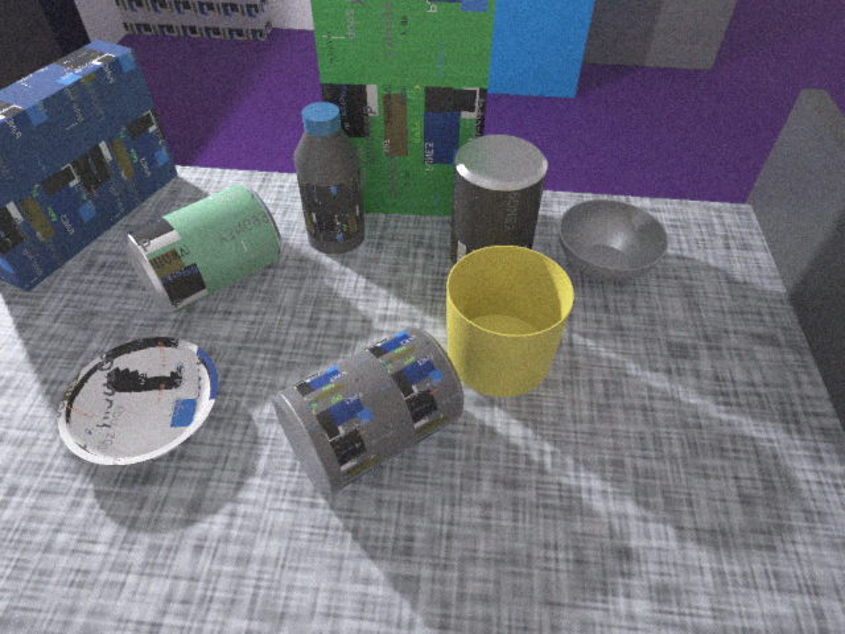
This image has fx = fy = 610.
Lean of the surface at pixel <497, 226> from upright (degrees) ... 0°
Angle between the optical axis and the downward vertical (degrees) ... 42°
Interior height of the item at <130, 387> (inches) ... 0.9 inches
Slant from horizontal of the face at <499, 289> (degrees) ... 87°
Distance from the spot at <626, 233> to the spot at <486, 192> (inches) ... 7.0 inches
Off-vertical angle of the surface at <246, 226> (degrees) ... 42°
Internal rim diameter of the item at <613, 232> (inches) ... 3.6 inches
